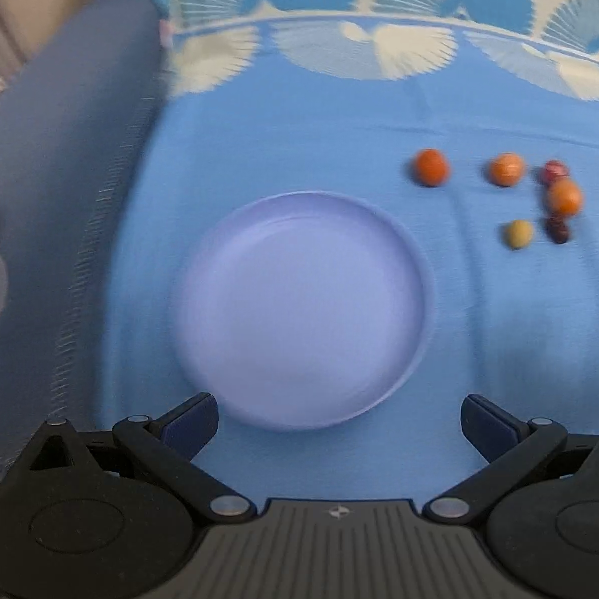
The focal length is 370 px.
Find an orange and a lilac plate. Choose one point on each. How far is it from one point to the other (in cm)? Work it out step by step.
Orange: at (564, 196), depth ≈ 31.4 cm
Lilac plate: at (304, 309), depth ≈ 29.0 cm
Gap across the image ≈ 27.5 cm
Depth gap = 31.4 − 29.0 = 2.4 cm
Total distance = √(gap across the image² + depth gap²) = √(27.5² + 2.4²) = 27.6 cm
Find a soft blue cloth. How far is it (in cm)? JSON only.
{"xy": [558, 332], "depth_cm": 27.8}
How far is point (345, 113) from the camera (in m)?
0.395
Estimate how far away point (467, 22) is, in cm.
45.6
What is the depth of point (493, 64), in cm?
43.8
